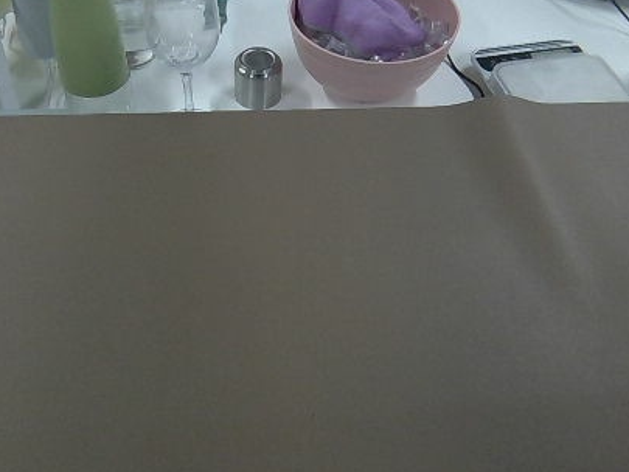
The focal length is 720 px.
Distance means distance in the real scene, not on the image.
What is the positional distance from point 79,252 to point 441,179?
12.50 inches

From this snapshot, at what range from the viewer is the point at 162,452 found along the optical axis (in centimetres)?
47.4

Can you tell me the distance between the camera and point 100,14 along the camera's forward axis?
0.661 meters

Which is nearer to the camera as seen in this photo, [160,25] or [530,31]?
[160,25]

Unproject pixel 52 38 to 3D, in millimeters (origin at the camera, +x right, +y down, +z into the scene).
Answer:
(-276, -209, 739)

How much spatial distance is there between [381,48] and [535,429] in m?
0.448

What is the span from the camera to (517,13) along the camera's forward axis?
101.0cm

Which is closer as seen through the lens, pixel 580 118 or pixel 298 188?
pixel 298 188

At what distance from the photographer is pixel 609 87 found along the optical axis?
2.819ft

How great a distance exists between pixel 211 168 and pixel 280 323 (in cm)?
17.2

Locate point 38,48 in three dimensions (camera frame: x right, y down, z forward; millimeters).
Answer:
(-296, -200, 750)

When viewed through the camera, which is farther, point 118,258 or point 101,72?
point 101,72

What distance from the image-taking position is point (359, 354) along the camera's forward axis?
1.743 feet

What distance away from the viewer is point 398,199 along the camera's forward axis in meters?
0.631

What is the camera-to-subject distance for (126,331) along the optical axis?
0.530 m

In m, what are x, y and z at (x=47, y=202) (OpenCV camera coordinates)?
(-0.228, -0.028, 0.602)

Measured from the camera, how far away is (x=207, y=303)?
550 mm

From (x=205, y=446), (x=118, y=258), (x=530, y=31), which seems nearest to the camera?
(x=205, y=446)

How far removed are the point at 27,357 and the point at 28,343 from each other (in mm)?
12

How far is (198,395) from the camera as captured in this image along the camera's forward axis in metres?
0.502

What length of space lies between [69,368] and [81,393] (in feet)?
0.074

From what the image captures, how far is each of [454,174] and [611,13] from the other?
53.0cm

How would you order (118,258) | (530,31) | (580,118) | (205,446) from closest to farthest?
1. (205,446)
2. (118,258)
3. (580,118)
4. (530,31)
